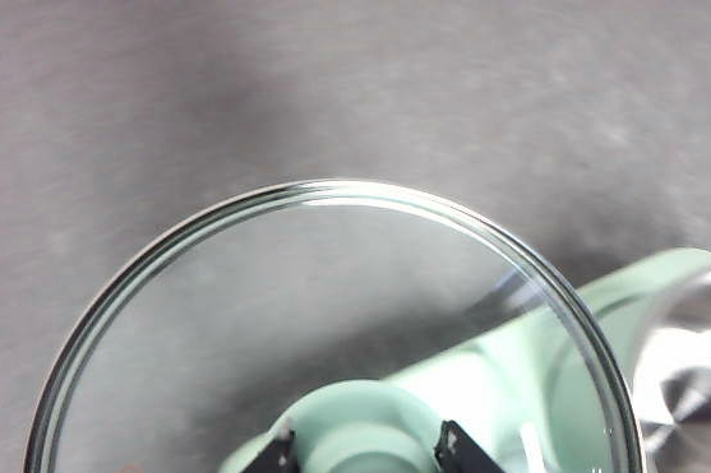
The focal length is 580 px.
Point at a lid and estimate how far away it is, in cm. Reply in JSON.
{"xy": [300, 287], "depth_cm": 39.7}
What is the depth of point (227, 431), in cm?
37.3
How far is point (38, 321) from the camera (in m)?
0.374
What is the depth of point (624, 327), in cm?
29.6
